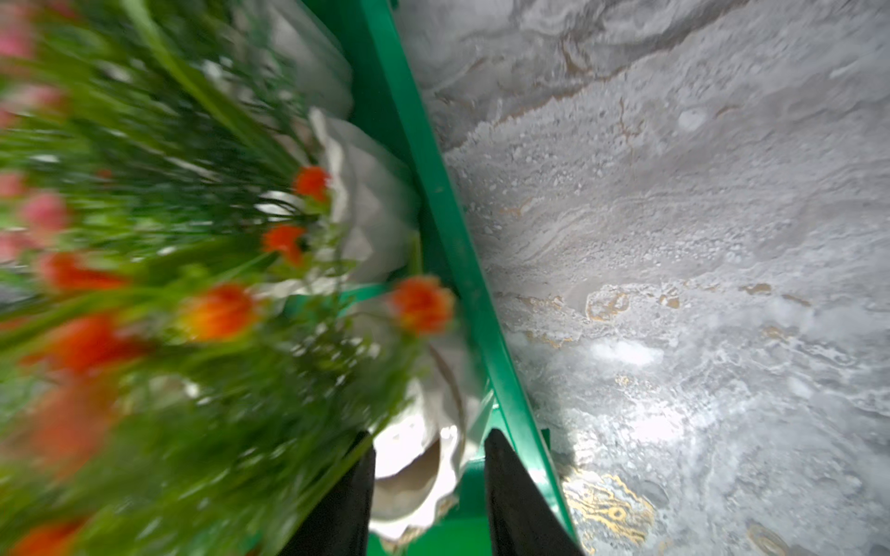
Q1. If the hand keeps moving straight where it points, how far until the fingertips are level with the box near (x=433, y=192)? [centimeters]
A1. Around 7.1 centimeters to go.

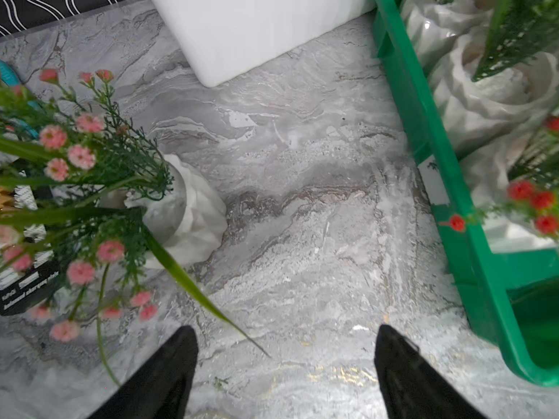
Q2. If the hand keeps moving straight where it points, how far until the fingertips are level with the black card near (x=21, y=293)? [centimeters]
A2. Around 11.0 centimeters to go.

